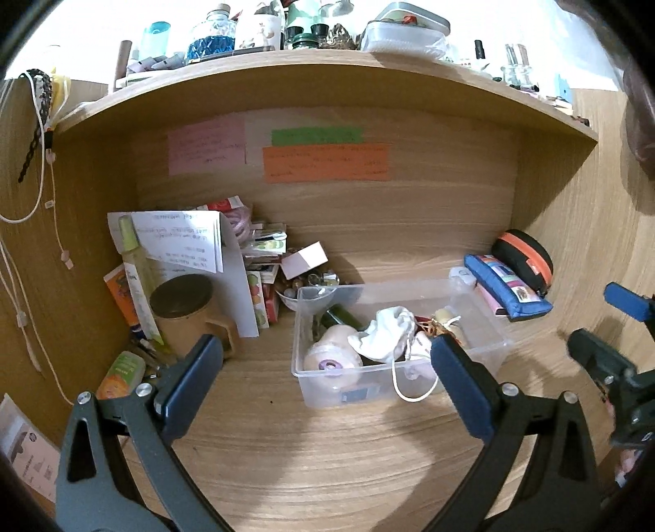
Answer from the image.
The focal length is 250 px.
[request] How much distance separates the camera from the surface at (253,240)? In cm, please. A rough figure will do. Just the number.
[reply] 35
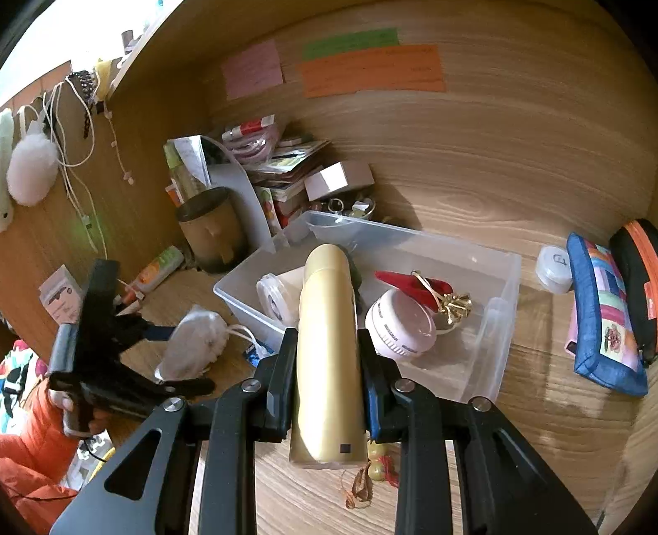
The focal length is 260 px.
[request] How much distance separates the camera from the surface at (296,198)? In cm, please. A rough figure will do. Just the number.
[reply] 36
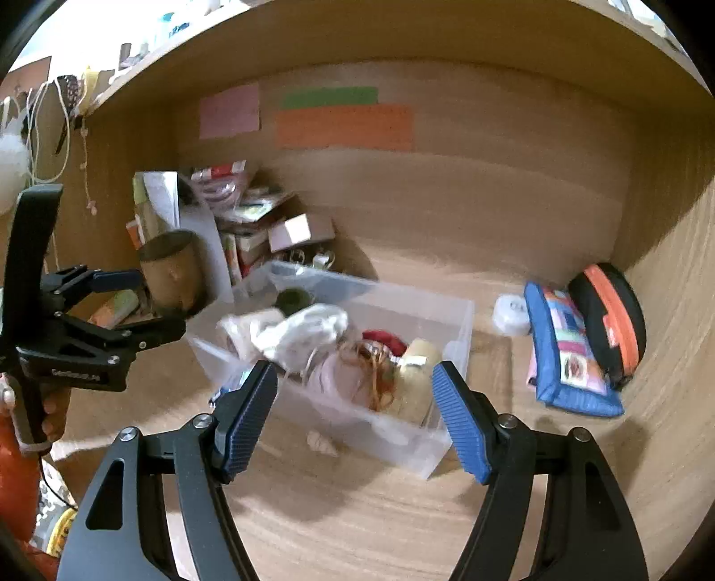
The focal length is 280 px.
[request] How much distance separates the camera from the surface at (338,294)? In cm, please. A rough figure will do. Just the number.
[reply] 33
